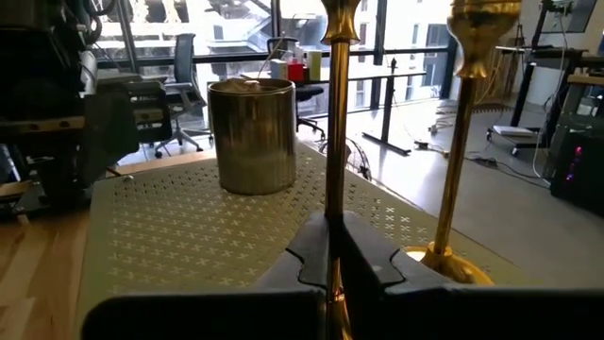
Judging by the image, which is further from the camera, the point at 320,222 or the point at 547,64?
the point at 547,64

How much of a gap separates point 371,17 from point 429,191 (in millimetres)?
3022

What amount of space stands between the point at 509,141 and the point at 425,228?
3.765 m

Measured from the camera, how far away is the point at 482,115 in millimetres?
4337

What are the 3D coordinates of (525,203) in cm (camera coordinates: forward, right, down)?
(216.7, 155.2, 24.4)

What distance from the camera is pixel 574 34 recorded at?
2616mm

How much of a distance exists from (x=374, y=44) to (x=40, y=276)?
4.675m

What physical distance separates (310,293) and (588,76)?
315.5 cm

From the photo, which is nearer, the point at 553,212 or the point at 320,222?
the point at 320,222

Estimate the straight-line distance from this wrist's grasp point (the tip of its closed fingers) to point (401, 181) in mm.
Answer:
2511

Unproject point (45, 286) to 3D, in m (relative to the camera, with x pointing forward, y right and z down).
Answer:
(0.370, -0.322, 0.144)

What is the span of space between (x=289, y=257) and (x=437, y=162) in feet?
9.944

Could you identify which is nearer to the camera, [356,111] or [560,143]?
[560,143]

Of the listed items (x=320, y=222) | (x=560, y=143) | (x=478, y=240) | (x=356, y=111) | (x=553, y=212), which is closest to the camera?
(x=320, y=222)

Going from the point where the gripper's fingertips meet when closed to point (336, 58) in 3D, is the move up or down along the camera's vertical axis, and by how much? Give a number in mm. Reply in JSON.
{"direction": "up", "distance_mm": 53}

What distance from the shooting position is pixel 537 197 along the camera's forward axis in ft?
7.333

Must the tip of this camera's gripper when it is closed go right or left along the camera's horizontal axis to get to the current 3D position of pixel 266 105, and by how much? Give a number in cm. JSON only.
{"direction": "left", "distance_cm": 4.4}

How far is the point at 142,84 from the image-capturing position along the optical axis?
0.872ft

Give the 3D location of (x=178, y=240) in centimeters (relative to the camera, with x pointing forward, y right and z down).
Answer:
(21.0, -8.9, 4.9)

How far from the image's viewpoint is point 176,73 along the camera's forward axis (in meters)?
3.101

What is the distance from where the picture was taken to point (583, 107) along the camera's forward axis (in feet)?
8.167

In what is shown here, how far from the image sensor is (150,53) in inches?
129.79

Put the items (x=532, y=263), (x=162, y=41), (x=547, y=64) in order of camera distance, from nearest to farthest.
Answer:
(x=532, y=263), (x=547, y=64), (x=162, y=41)

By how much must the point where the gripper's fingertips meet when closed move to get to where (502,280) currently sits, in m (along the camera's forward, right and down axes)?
(0.059, 0.097, 0.044)

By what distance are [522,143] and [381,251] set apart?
3.698 meters

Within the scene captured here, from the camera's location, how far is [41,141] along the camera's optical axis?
0.252 metres

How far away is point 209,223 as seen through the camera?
9.01 inches
